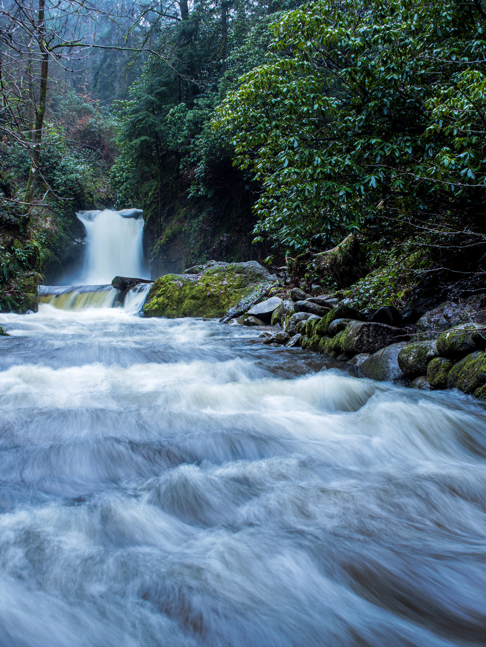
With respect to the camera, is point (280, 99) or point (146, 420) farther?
point (280, 99)

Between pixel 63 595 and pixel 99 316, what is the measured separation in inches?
453

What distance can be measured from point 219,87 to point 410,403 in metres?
15.3

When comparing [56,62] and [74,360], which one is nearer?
[56,62]

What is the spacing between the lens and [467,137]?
155 inches

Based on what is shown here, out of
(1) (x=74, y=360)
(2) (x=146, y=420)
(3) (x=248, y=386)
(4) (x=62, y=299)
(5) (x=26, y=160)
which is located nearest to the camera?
(2) (x=146, y=420)

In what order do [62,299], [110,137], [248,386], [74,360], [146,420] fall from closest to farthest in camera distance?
1. [146,420]
2. [248,386]
3. [74,360]
4. [62,299]
5. [110,137]

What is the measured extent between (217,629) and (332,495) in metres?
1.22

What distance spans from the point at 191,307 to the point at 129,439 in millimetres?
8356

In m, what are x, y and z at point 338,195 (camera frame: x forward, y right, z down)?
(5.15, 1.32, -1.76)

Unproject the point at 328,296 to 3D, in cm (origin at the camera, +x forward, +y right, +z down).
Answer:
(815, 187, -58)

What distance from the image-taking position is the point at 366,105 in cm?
505

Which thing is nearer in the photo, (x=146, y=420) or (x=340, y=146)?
(x=146, y=420)

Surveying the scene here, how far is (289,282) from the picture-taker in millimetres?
10359

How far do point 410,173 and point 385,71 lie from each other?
4.83ft

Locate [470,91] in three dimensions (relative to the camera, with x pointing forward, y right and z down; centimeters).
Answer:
(381, 232, -237)

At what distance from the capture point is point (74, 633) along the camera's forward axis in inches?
53.6

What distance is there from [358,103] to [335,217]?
1567 mm

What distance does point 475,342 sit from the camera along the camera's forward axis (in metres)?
3.90

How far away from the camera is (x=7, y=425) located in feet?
10.8

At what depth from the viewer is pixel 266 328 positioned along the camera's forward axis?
28.5ft

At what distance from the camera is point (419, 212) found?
200 inches

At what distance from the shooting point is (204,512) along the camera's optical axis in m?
2.26
